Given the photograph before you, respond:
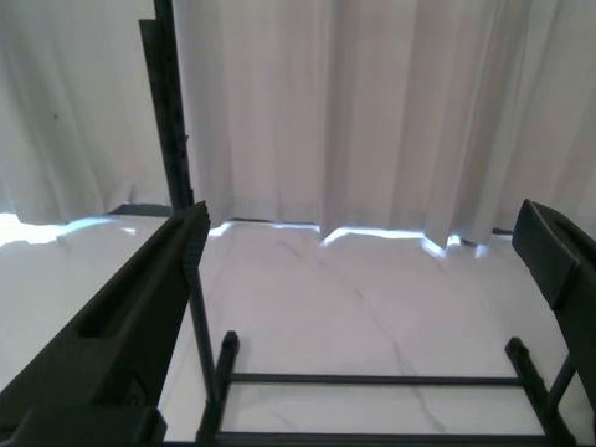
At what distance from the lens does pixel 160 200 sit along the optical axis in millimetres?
1536

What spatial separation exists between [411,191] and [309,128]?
435 mm

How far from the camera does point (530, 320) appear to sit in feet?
3.558

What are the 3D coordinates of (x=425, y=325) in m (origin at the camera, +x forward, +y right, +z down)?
(1.074, 0.349, 0.280)

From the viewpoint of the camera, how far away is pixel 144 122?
138.5cm

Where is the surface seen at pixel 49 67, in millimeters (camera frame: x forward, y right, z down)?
(1305, -763, -481)

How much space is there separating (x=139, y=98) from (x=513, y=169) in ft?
4.200

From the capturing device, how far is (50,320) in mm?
1103

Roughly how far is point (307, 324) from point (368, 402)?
0.276 meters

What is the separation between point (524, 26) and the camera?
3.668 feet

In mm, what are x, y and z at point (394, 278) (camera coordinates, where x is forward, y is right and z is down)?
(1255, 307, 176)

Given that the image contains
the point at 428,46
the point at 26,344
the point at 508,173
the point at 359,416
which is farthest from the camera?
the point at 508,173

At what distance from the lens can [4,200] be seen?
146.3 centimetres

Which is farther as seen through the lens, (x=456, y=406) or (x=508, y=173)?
(x=508, y=173)

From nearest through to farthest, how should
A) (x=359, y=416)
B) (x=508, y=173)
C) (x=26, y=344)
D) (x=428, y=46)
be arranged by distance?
(x=359, y=416)
(x=26, y=344)
(x=428, y=46)
(x=508, y=173)

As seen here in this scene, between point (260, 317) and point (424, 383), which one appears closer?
point (424, 383)

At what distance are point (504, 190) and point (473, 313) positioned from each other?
0.533 m

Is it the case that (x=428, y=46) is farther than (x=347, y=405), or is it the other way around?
(x=428, y=46)

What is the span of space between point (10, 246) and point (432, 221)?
1.431 metres

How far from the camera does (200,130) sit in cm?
134.9

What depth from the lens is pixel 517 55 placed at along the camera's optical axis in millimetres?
1159

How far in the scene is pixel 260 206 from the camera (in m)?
1.530

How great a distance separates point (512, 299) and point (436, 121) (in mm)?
616
